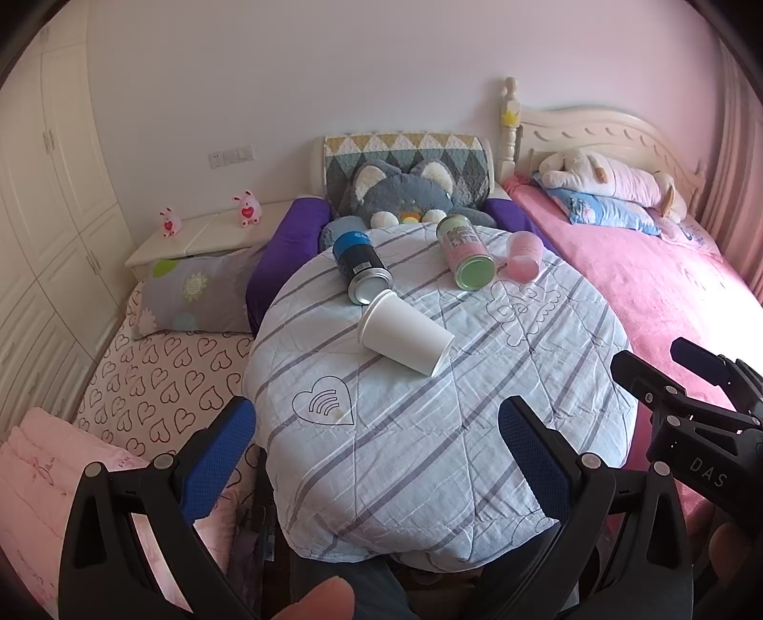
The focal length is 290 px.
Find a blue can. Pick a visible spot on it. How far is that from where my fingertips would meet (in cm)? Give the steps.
Where the fingertips would meet: pixel (374, 390), depth: about 13.1 cm
Blue can: pixel (366, 276), depth: about 37.6 cm
Forward = object depth - fingertip depth = 37.6 - 13.1 = 24.5 cm
Right of the fingertips: about -1.0 cm
Down from the fingertips: about -8.2 cm
Straight-line distance = sqrt(forward^2 + right^2 + down^2) = sqrt(24.5^2 + (-1.0)^2 + (-8.2)^2) = 25.9 cm
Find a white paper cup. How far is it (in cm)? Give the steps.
Position in the image: (390, 328)
Opposite edges: (365, 310), (444, 359)
Apparent span = sqrt((444 - 365)^2 + (359 - 310)^2) = 93 px
Physical span: about 9.7 cm
Distance from the camera = focal length * physical span / apparent span = 290 * 9.7 / 93 = 30.2 cm
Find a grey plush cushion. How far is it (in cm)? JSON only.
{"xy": [197, 294], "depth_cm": 94.8}
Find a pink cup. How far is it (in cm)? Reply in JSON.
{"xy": [523, 246], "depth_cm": 41.4}
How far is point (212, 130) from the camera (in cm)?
105.3
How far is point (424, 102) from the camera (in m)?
0.998
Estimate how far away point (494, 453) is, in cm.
24.5
